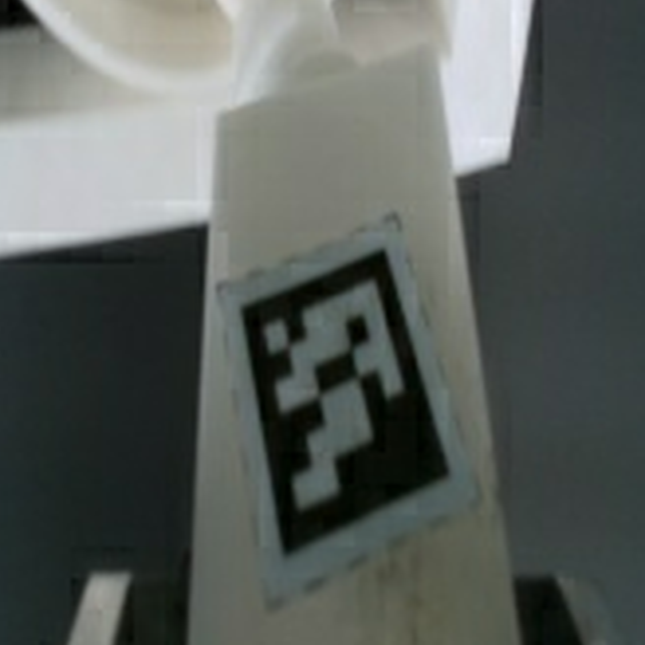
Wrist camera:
closest between the point at (123,379) and the point at (68,234): point at (68,234)
direct distance the point at (68,234)–the point at (485,127) (centimeters): 10.9
deeper object, the point at (489,226) vs the point at (485,127): point at (489,226)
distance the point at (521,426) to the point at (123,379) (centimeters): 15.8
